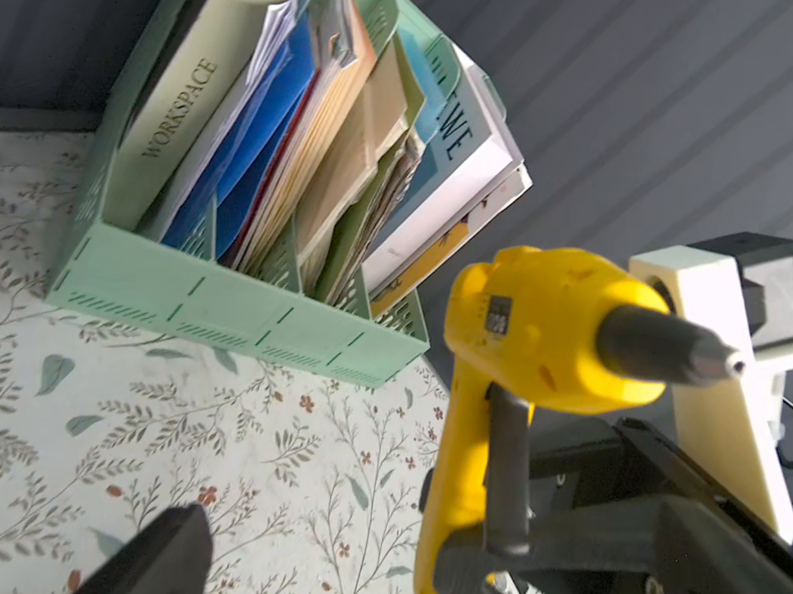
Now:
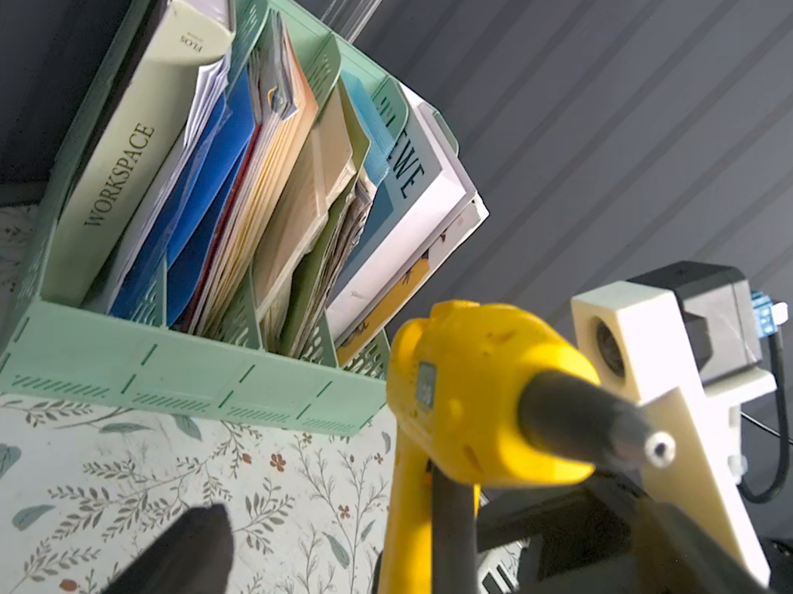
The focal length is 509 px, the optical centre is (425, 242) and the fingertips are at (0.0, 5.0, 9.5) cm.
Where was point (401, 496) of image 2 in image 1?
[457, 420]
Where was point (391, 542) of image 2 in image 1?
[444, 460]
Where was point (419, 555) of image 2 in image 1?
[473, 471]
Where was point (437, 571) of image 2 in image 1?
[491, 482]
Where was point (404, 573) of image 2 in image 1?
[457, 485]
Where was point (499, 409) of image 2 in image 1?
[579, 334]
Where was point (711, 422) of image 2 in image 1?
[756, 386]
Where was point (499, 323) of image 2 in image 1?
[578, 263]
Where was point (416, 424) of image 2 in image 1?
[484, 351]
